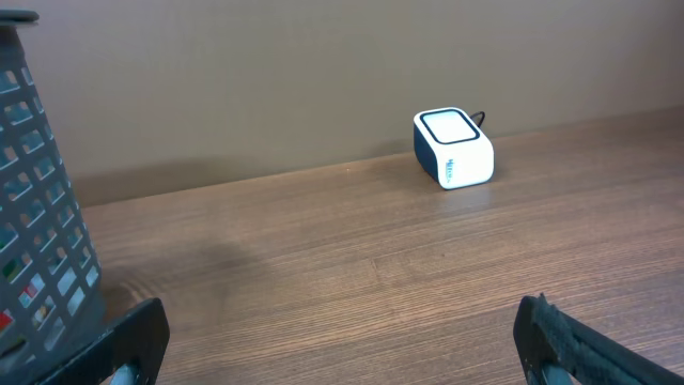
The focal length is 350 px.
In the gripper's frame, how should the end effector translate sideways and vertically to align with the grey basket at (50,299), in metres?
To center the grey basket at (50,299) on the tool axis, the gripper moves 0.215 m left and 0.110 m down.

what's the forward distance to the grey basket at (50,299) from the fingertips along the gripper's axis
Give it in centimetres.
The fingertips would come level with the grey basket at (50,299) after a forward move of 12.1 cm.

